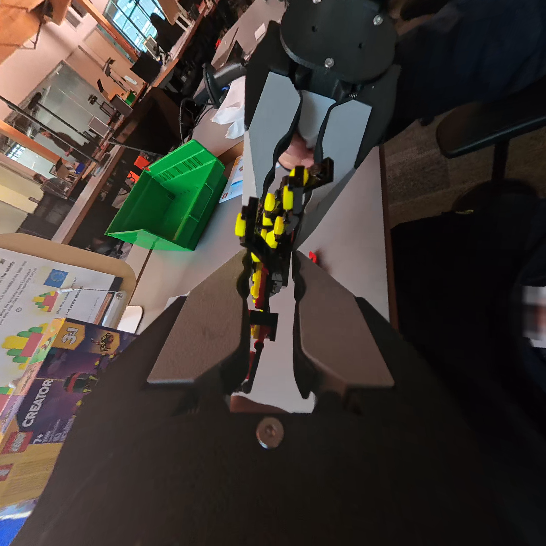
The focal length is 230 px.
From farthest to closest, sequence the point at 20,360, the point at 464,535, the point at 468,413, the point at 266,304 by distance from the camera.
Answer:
1. the point at 20,360
2. the point at 468,413
3. the point at 266,304
4. the point at 464,535

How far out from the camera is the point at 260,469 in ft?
0.146

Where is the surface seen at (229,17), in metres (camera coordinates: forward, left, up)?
(3.205, 0.603, 3.571)

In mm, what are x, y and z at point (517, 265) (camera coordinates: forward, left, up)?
(250, -267, 8)

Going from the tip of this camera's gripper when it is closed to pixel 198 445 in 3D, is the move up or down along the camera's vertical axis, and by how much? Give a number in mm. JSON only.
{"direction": "down", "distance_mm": 51}

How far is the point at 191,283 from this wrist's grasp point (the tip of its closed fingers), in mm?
315

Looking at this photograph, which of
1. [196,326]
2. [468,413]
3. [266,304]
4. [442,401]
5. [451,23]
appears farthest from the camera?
[468,413]

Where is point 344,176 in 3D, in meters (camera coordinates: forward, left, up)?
(0.142, -0.044, 0.060)

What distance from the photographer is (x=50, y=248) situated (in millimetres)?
416

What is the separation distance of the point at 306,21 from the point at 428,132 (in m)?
1.341

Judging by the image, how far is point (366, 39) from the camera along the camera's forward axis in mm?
140

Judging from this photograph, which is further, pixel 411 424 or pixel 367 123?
pixel 367 123

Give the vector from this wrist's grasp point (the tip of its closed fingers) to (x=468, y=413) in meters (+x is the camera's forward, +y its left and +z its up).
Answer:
(0.104, -0.219, -0.172)

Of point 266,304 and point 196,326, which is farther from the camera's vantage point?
point 266,304

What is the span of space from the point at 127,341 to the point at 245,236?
370 millimetres

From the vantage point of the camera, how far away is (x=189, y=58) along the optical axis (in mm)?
2856

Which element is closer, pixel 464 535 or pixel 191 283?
pixel 464 535

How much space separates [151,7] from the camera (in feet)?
14.875

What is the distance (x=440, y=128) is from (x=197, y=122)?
2.572 ft

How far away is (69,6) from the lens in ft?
16.006

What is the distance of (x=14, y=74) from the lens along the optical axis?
4.464 metres

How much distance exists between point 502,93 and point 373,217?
0.573 feet

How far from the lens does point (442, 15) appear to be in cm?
19.7

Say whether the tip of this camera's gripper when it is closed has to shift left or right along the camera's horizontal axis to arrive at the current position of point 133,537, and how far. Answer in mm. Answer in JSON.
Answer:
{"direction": "left", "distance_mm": 23}

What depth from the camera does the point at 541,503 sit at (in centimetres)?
19.7

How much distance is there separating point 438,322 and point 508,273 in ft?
0.301

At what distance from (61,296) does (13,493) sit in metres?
0.261
